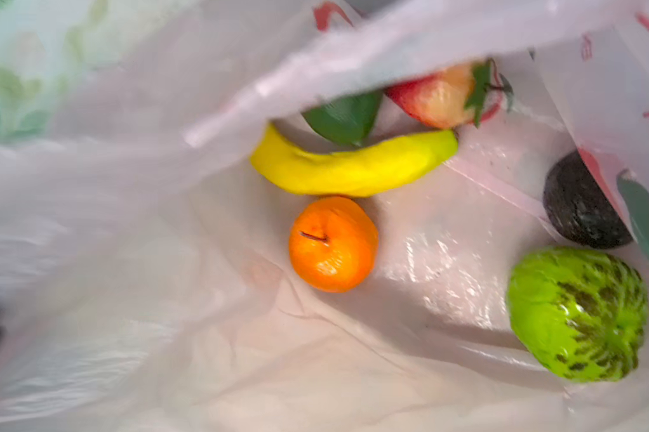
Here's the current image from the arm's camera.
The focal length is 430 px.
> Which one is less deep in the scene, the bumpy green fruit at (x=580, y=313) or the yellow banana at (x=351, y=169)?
the bumpy green fruit
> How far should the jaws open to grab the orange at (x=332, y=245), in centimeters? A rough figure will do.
6 centimeters
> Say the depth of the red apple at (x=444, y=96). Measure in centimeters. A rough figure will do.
27 centimeters
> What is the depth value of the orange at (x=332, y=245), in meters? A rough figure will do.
0.28 meters
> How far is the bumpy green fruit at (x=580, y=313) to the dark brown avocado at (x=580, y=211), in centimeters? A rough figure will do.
6 centimeters
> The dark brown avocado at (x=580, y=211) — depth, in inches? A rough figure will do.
10 inches
